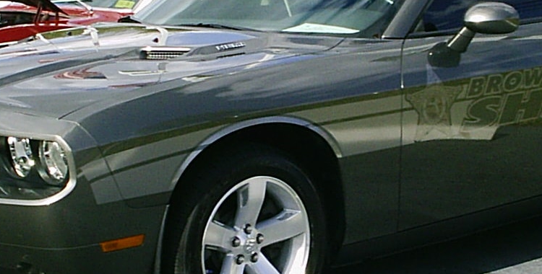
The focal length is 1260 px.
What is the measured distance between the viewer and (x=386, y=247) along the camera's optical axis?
480 cm

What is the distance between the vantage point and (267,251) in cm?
452

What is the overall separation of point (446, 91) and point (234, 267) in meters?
1.13

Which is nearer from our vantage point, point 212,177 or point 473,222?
point 212,177

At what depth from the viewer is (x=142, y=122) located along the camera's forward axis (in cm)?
400

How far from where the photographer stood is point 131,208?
13.0 ft

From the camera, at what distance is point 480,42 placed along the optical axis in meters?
5.04

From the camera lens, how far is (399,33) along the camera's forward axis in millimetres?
4879

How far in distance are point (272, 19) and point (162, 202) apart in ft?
4.59

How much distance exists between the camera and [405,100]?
4717mm

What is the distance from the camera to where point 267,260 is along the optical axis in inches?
176

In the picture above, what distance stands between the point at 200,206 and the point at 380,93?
90 cm

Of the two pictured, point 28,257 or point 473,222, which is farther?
point 473,222

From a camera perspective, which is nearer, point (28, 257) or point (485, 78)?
point (28, 257)

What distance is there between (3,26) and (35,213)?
3921 mm

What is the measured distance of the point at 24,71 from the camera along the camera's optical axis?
4.54m

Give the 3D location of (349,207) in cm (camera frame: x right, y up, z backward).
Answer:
(29, -26, -461)

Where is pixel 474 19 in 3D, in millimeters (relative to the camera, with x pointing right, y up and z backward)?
(768, 443, -4745)

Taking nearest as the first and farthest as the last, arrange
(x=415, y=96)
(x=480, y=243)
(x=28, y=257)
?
1. (x=28, y=257)
2. (x=415, y=96)
3. (x=480, y=243)

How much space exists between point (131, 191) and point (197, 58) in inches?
32.2

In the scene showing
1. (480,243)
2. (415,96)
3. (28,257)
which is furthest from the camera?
(480,243)

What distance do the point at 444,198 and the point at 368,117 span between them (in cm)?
54

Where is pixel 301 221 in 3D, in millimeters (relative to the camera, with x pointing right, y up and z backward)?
(109, -298, -4466)
